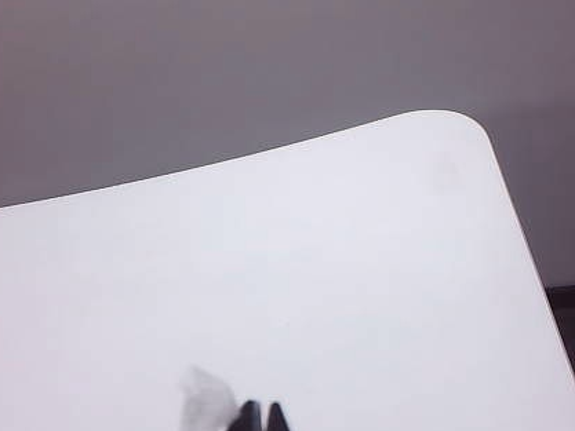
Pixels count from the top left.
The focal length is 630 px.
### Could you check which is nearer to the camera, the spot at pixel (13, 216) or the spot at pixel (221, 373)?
spot at pixel (221, 373)

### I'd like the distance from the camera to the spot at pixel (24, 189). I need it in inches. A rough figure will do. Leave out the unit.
38

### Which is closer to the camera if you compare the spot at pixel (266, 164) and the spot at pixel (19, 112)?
spot at pixel (266, 164)

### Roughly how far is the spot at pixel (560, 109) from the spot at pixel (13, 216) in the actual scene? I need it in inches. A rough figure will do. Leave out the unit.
26

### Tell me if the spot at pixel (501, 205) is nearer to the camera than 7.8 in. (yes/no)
no

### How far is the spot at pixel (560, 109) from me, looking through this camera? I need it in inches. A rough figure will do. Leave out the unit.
32

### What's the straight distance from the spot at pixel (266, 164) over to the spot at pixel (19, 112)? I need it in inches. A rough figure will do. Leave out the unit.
21

